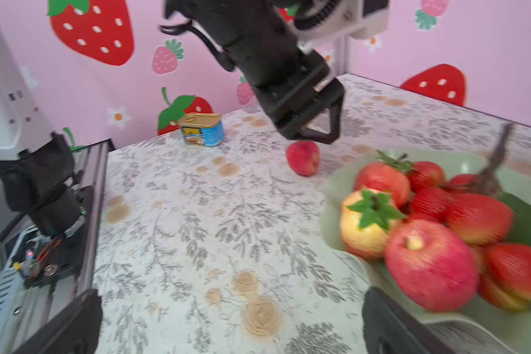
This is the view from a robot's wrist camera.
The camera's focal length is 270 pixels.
Query: Left or right of the gripper: the red-yellow apple?
Result: My answer: right.
Query: If I'm looking through this camera, how far away is the green-capped strawberry?
Result: 231 mm from the camera.
Query: Is it a move to the right to line the TCP up with the green-capped strawberry? Yes or no?
Result: Yes
Query: Looking down the gripper's axis, how far ahead of the tips is the red-yellow apple?
Result: Approximately 69 mm.
